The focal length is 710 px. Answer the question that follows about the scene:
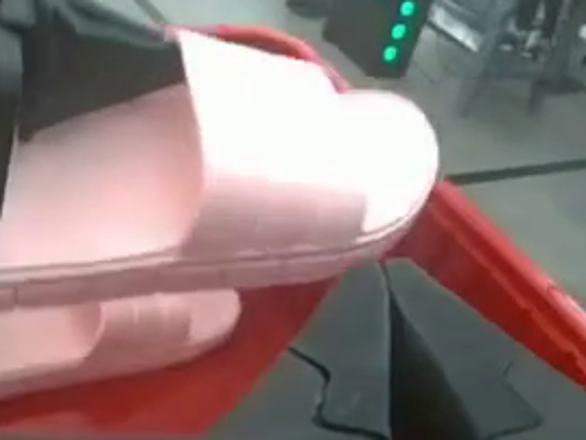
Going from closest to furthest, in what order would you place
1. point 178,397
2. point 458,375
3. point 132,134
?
point 458,375, point 132,134, point 178,397

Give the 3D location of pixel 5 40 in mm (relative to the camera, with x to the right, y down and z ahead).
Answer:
(-93, -58, 231)

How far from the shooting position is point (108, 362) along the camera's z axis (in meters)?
0.506

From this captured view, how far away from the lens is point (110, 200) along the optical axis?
281mm

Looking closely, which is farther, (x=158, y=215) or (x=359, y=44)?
(x=359, y=44)

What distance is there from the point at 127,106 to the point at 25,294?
0.100 m

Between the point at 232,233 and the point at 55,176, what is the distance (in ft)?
0.245

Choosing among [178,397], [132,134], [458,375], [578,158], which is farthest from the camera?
[578,158]

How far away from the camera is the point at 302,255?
0.298 meters

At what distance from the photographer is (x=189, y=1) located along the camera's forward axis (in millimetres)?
3763

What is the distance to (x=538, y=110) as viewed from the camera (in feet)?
12.723

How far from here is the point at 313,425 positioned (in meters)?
0.061

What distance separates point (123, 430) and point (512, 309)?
268 mm

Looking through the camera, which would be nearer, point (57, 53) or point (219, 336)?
point (57, 53)

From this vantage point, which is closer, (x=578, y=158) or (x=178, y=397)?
(x=178, y=397)

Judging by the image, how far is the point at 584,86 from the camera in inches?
176.42

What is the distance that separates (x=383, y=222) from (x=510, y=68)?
370.1 centimetres

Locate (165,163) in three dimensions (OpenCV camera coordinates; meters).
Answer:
(-0.053, -0.024, 0.300)

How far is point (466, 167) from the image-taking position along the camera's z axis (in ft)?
10.051

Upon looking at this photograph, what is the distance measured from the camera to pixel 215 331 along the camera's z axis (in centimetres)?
55.2

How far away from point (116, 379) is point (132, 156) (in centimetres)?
26.4

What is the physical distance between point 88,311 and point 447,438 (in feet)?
1.521

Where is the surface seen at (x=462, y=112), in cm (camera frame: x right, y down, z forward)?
(85.1, -53.9, 354.8)
